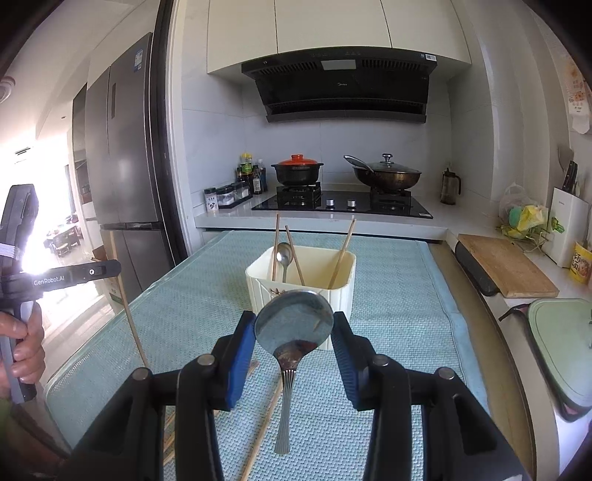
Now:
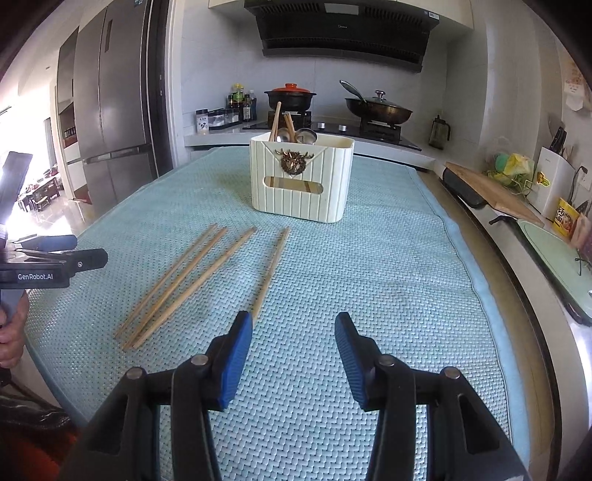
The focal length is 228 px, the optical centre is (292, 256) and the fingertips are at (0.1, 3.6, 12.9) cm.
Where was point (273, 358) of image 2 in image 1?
out of view
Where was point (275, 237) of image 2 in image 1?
[276, 373]
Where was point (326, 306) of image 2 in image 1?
[315, 447]
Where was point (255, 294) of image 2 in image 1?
[255, 434]
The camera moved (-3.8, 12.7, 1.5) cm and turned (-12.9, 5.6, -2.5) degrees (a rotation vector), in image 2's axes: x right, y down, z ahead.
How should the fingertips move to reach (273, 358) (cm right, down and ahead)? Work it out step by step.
Same point in image 1: out of view, so can't triangulate
Depth by eye ≈ 18.4 cm
Right of the camera ≈ -1.6 cm
Down from the camera ≈ 8.9 cm
From the fingertips = (right, down, depth) − fingertips = (-1.6, 8.9, 18.4) − (0.1, 3.6, 12.9) = (-1.7, 5.3, 5.5) cm
Between the fingers? no
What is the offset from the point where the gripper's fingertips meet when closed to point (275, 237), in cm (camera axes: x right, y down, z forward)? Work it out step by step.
Same point in image 1: (276, 373)
Lens distortion: too large to triangulate
Depth by eye ≈ 32.1 cm
Right of the camera = (x − centre x) × depth ÷ focal length = (275 − 292) × 32.1 ÷ 228 = -2.4 cm
Down from the camera = (y − centre y) × depth ÷ focal length = (237 − 256) × 32.1 ÷ 228 = -2.7 cm
From the fingertips = (right, down, depth) − fingertips = (-2.4, -2.7, 32.1) − (0.1, 3.6, 12.9) = (-2.5, -6.3, 19.2) cm
Between the fingers? no
